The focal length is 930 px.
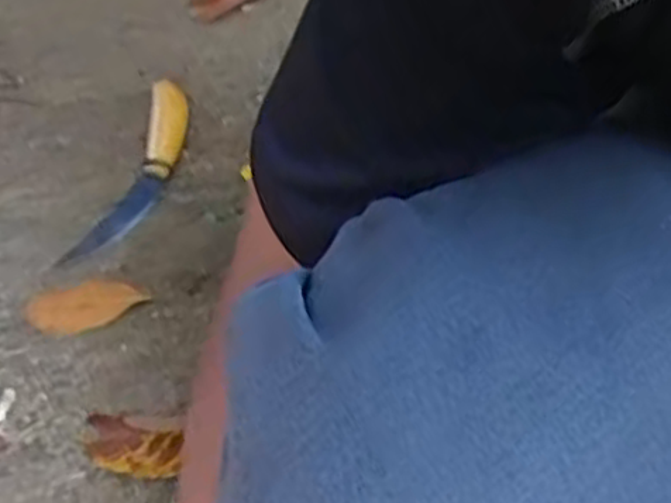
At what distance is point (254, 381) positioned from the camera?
22.1 cm

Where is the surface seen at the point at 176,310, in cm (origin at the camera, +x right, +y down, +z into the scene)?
(-13.1, 4.9, 77.4)

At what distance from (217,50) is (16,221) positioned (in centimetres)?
28.0

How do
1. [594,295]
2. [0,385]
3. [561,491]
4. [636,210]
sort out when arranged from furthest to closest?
1. [0,385]
2. [636,210]
3. [594,295]
4. [561,491]

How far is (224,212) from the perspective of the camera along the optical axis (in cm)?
85.2

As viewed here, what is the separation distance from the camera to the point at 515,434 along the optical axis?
0.588ft

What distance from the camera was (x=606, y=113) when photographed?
26.4cm

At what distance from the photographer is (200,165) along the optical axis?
89.1 cm

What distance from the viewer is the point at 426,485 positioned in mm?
179

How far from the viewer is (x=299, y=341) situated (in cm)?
21.7

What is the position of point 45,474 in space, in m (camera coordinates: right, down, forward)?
(-0.208, 0.160, 0.679)

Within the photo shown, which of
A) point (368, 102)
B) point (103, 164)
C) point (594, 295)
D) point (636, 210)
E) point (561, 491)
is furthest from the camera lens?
point (103, 164)

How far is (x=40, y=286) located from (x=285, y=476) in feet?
2.098

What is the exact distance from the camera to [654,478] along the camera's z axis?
0.594 feet

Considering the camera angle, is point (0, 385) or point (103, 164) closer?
point (0, 385)

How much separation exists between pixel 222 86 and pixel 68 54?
0.575ft

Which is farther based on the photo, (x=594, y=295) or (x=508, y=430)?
(x=594, y=295)

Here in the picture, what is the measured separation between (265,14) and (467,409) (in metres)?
0.908

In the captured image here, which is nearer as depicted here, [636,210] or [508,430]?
[508,430]

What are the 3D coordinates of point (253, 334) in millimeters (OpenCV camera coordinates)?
(-20, 21, 233)

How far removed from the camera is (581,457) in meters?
0.178

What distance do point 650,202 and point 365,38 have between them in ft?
0.326
